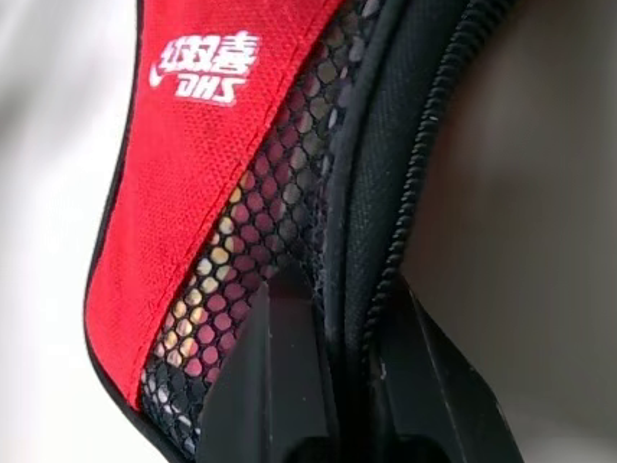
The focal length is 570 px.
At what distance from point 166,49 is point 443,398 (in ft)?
0.339

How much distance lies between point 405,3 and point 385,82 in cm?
1.1

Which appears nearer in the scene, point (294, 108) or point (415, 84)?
point (415, 84)

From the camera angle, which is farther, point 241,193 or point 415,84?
point 241,193

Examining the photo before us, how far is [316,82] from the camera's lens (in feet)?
0.322

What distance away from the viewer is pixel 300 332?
0.070 meters

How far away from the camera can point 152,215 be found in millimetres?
126

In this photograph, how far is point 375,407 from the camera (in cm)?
6.8

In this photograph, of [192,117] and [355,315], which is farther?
[192,117]

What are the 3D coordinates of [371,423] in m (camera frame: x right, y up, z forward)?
(0.007, -0.023, 0.068)

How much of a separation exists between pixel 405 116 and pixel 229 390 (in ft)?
0.133

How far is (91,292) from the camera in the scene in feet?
0.492

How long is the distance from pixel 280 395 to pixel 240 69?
71 millimetres

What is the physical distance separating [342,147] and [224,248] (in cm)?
4.4

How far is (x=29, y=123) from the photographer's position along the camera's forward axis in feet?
0.878

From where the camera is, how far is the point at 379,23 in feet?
0.250

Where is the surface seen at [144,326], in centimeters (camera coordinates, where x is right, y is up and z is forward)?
(-3.6, -2.1, 12.1)

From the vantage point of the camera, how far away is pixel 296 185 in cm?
10.1

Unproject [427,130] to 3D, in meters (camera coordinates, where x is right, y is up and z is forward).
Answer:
(0.015, 0.013, 0.075)

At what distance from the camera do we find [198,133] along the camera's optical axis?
12.0 centimetres
